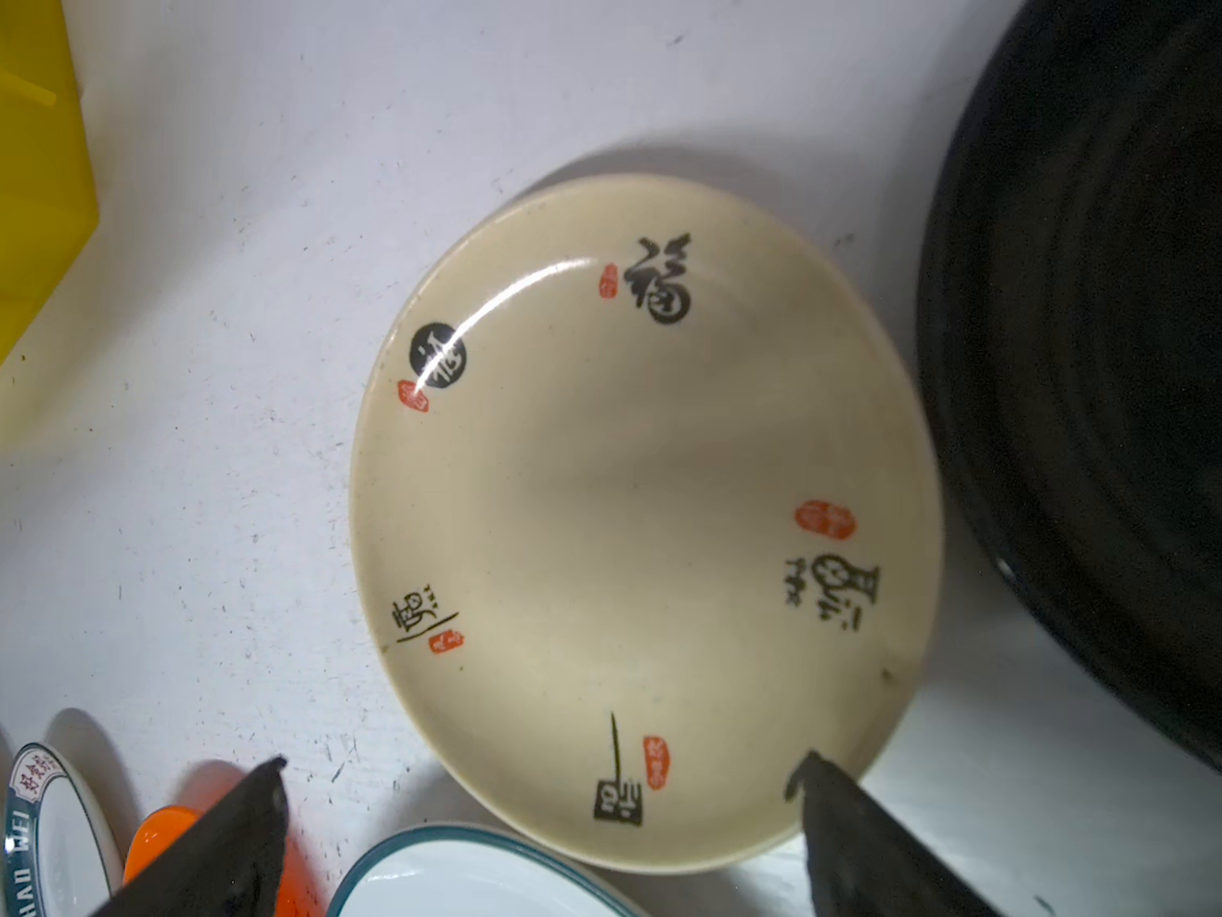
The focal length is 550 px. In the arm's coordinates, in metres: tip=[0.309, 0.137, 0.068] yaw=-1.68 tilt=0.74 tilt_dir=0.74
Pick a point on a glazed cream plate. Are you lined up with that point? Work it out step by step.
Glazed cream plate: at (639, 521)
Where the gripper would land if lowered straight down: (657, 691)
Gap right in the picture ≈ -0.004 m
Gap up in the picture ≈ 0.040 m
Picture right, in the arm's axes = (cos(yaw), sin(yaw)) = (cos(-1.68), sin(-1.68)) = (-0.109, -0.994)
Picture up, in the arm's axes = (-sin(yaw), cos(yaw)) = (0.994, -0.109)
Move = gap right × picture right + gap up × picture up = -0.004 × (-0.109, -0.994) + 0.040 × (0.994, -0.109) = (0.040, 0.000) m
Target = tip + move = (0.309, 0.137) + (0.040, 0.000) = (0.349, 0.137) m
Length of the move = √(0.040² + 0.000²) = 0.040 m
Lined up (within 0.02 m)? 0.040 ≥ 0.02, so no
